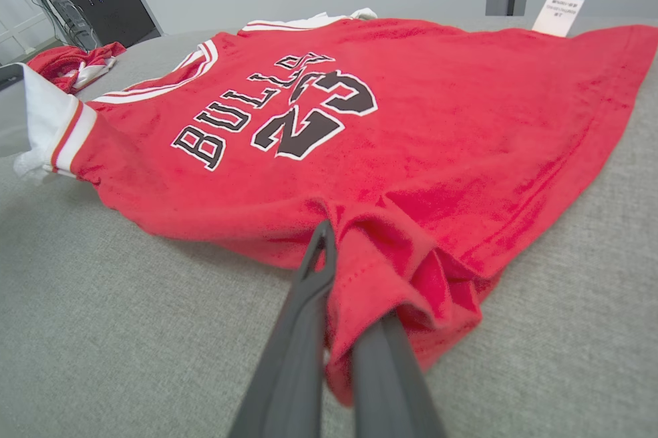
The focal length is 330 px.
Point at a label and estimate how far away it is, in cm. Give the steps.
Pixel: (561, 7)
Edge pixels: (542, 7), (572, 22)
Size in pixels = √((572 - 542)² + (22 - 7)²) = 34 px
Physical size ≈ 2.5 cm
Distance from the camera = focal length × physical size / size in pixels = 330 × 2.5 / 34 = 24.3 cm
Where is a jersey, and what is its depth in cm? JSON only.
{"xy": [419, 131], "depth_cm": 20.2}
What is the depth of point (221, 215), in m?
0.161
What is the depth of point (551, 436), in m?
0.104
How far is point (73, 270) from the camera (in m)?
0.213
